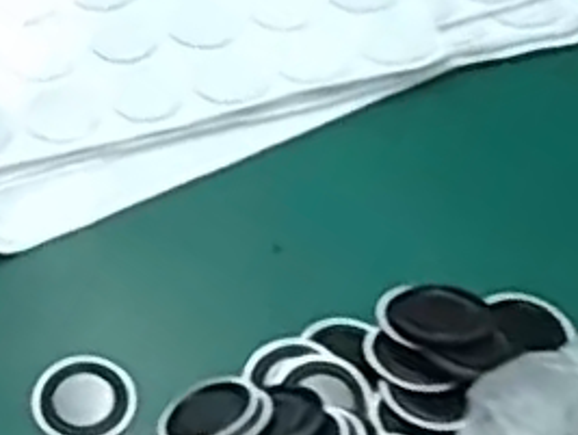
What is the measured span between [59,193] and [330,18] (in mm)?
170

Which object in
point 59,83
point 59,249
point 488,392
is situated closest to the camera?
point 488,392

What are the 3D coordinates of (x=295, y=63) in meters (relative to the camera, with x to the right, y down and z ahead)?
(0.003, -0.074, 0.602)

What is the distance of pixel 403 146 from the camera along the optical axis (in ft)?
1.896

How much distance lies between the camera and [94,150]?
1.832 feet

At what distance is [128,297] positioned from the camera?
51.1 cm

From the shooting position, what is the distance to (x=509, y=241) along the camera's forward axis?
571mm

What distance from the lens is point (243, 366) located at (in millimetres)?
499

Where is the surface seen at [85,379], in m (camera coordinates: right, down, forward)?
(-0.080, 0.064, 0.483)

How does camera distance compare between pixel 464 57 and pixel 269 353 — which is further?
pixel 464 57

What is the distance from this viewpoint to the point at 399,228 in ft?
1.837

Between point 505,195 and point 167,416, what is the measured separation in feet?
0.651

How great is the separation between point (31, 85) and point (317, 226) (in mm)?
152

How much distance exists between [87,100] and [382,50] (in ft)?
0.476

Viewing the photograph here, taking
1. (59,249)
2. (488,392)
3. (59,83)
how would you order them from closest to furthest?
(488,392) < (59,249) < (59,83)

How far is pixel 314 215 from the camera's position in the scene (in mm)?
550

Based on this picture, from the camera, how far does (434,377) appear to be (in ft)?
1.603

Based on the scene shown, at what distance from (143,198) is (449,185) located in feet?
0.457

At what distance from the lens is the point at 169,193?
0.551m

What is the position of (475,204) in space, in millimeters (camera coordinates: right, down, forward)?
(83, -6, 575)

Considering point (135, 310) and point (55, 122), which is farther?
point (55, 122)

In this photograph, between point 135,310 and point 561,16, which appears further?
point 561,16

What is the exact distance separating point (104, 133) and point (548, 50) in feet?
0.714
